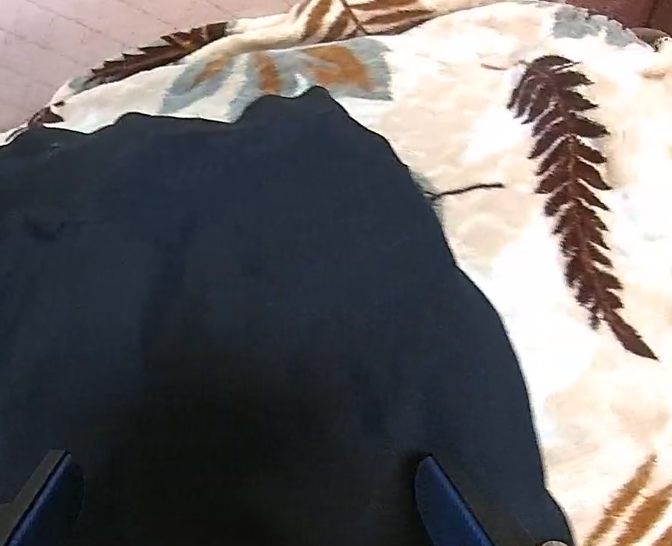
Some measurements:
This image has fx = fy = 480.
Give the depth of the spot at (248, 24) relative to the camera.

Around 13.6 in.

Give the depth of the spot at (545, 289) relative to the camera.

Around 8.2 in.

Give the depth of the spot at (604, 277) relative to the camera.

Around 8.2 in.

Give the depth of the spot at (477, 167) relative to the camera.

Around 10.2 in.

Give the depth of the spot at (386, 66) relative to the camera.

Around 12.3 in.

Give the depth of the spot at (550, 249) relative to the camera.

Around 8.7 in.

